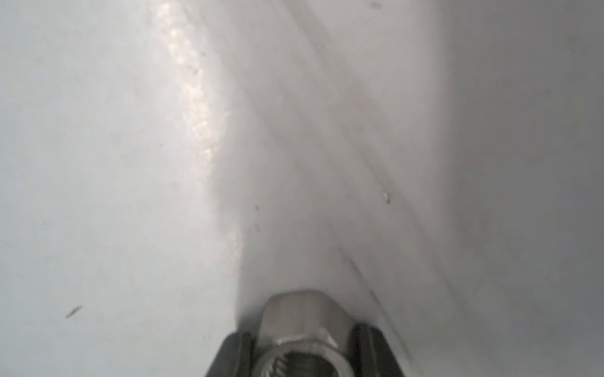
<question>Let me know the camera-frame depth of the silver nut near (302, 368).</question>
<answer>0.098 m</answer>
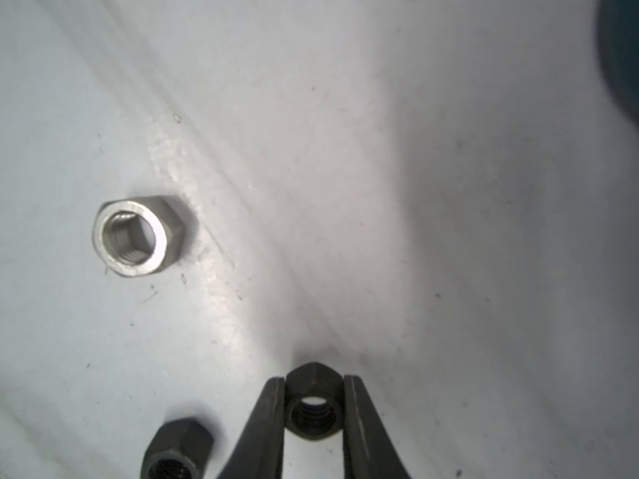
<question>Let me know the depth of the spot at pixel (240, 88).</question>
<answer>0.088 m</answer>
